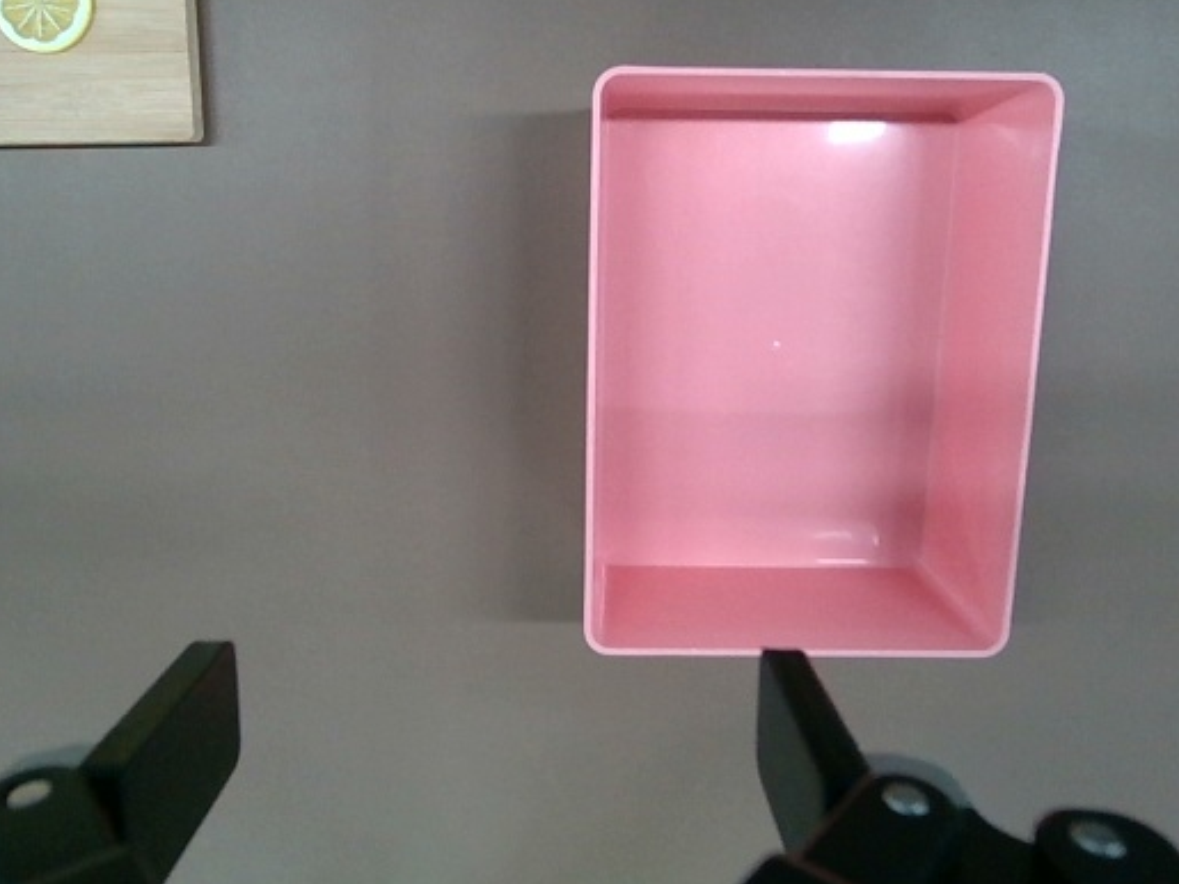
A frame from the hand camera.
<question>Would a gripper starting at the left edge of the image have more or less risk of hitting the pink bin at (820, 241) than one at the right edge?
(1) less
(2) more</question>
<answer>1</answer>
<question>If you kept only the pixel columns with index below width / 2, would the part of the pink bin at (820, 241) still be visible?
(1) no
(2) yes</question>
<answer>1</answer>
